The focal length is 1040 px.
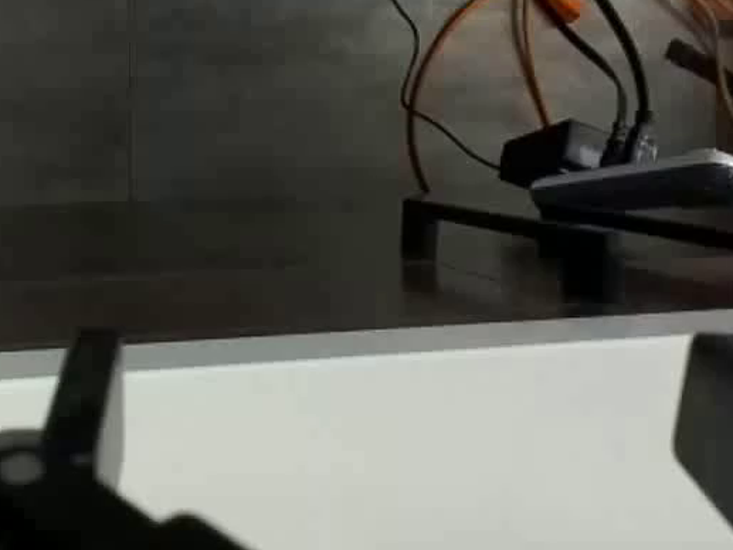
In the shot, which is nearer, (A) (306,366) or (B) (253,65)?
(A) (306,366)

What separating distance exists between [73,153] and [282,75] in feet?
0.91

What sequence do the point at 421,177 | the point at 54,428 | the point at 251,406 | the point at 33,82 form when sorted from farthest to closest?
the point at 421,177, the point at 33,82, the point at 251,406, the point at 54,428

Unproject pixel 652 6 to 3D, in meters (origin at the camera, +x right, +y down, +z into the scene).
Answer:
(0.372, -0.358, 1.449)

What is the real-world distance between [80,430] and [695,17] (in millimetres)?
1477

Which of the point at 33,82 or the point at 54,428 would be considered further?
the point at 33,82

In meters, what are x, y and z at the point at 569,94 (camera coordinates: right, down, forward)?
(0.262, -0.240, 1.432)

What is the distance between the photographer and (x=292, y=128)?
1.29 m

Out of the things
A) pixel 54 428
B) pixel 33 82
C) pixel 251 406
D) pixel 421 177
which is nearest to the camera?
pixel 54 428

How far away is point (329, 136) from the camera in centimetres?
131.1

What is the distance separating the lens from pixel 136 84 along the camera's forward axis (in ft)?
3.97

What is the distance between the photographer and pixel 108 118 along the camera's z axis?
47.44 inches

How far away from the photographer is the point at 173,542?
95 mm

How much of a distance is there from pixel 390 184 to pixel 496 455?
1.05m

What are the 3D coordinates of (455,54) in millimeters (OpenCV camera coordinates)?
(110, -283, 1361)

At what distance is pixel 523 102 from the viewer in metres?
1.41

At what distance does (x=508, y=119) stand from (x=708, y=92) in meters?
0.29

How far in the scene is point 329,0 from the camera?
1289 mm

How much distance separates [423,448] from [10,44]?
3.259 feet

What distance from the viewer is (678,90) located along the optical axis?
1476 mm

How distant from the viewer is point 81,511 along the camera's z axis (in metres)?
0.10

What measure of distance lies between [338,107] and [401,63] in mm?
102
